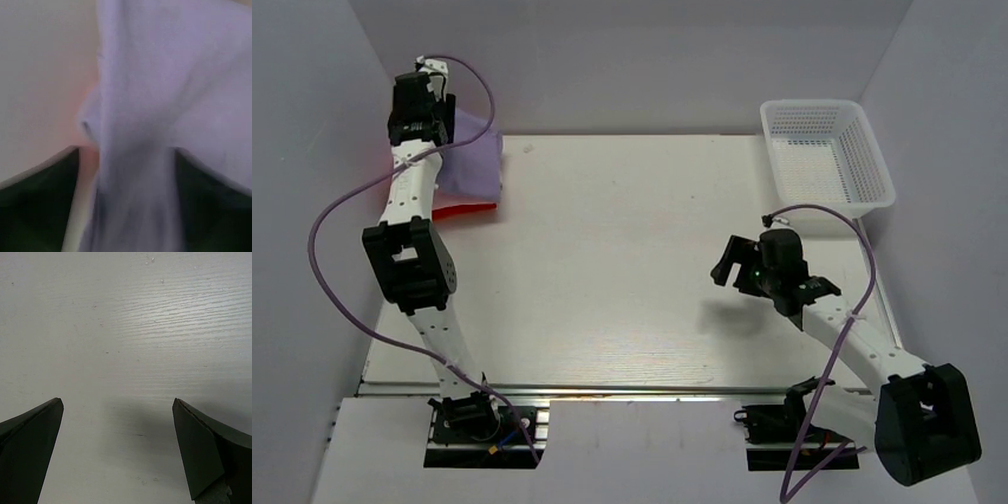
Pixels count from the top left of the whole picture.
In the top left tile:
Operator: Would a 20 centimeters advance of the TCP along its approach vector fall short of the purple shirt at column 215, row 96? Format: JSON
Robot: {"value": false}
Operator: Would a 8 centimeters advance of the TCP along its approach vector fall short of the purple cloth at column 86, row 104? Format: JSON
Robot: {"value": true}
Operator: From the wrist camera, does the purple shirt at column 215, row 96 show up left or right of the gripper? Format: JSON
Robot: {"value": "right"}
Operator: In order to align with the purple cloth at column 86, row 104, should the arm translate left or right? Format: JSON
Robot: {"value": "left"}
